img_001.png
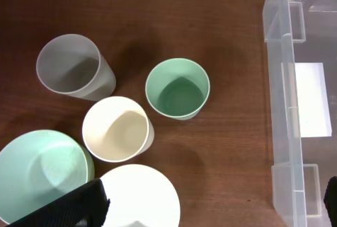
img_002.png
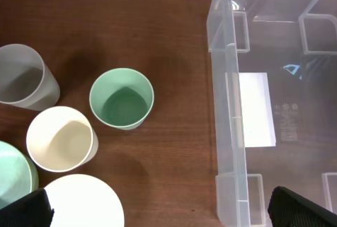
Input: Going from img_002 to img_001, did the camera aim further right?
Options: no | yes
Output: no
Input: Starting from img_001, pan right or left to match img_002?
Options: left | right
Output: right
